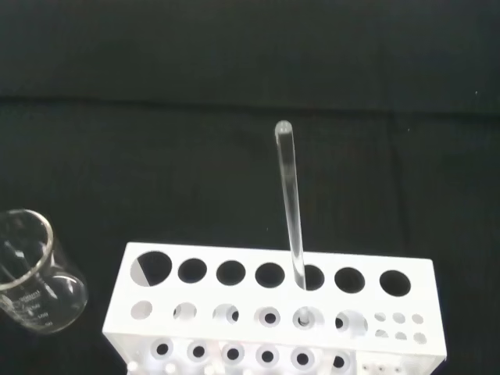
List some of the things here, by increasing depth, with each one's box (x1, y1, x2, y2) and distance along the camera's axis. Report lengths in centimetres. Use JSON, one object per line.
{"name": "glass stirring rod", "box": [275, 121, 309, 326], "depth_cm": 21.1}
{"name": "clear glass beaker", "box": [0, 209, 88, 334], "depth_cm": 36.0}

